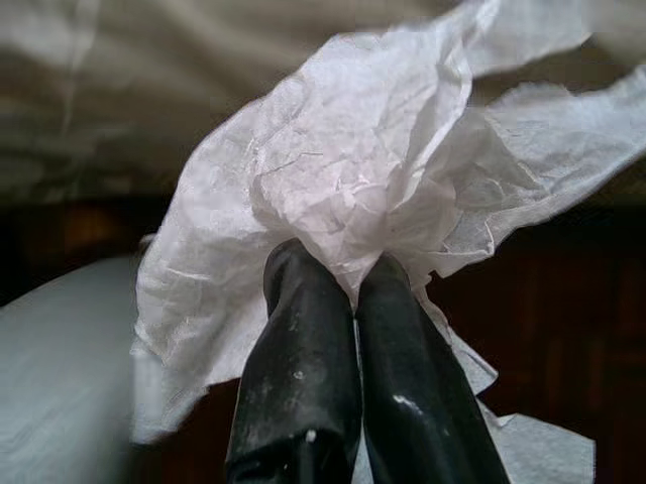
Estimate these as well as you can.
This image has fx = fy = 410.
**Next: depth of point (x=180, y=284) minus depth of the crumpled white tissue @ (x=352, y=180). (Unit: cm) No need to be exact.**
Compared with the crumpled white tissue @ (x=352, y=180), point (x=180, y=284) is farther from the lens by 5 centimeters.

**Distance of point (x=350, y=326) from the lens? (Unit: cm) No need to be exact.**
From the lens, point (x=350, y=326) is about 7 centimeters away.

**Point (x=112, y=150): how much farther than point (x=432, y=234)? (Unit: cm) No need to be exact.**
With point (x=432, y=234) set to zero depth, point (x=112, y=150) sits at 15 centimeters.

**Looking at this photo, what's the depth of point (x=197, y=306)? (Unit: cm) No need to be exact.**
Point (x=197, y=306) is at a depth of 13 centimeters.

**Give me the depth of point (x=246, y=269). (Unit: cm) No need to be exact.**
Relative to the camera, point (x=246, y=269) sits at a depth of 12 centimeters.

**Now find how far point (x=180, y=284) is from point (x=432, y=234). (Unit: cm) No need to be exact.**
From point (x=432, y=234) to point (x=180, y=284) it is 8 centimeters.

**please estimate depth for point (x=356, y=365)
(Unit: cm) No need to be exact.**
The image puts point (x=356, y=365) at a depth of 6 centimeters.

**I'd like to know the distance between the crumpled white tissue @ (x=352, y=180) and point (x=356, y=365). (Unit: cm) No need to be exact.**
The Euclidean distance from the crumpled white tissue @ (x=352, y=180) to point (x=356, y=365) measures 4 centimeters.

